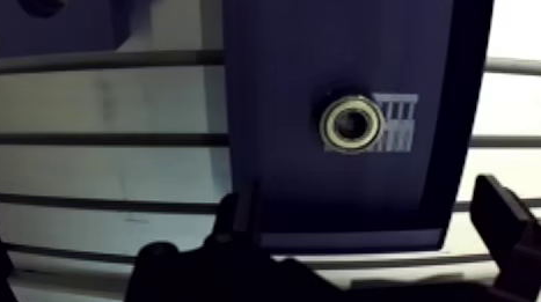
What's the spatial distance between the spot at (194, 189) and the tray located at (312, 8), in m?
0.132m

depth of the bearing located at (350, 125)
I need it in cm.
23.9cm

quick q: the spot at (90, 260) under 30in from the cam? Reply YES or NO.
YES

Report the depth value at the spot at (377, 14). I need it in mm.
210mm

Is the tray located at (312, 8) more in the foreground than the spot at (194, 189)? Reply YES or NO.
YES

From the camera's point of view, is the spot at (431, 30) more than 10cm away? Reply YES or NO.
YES

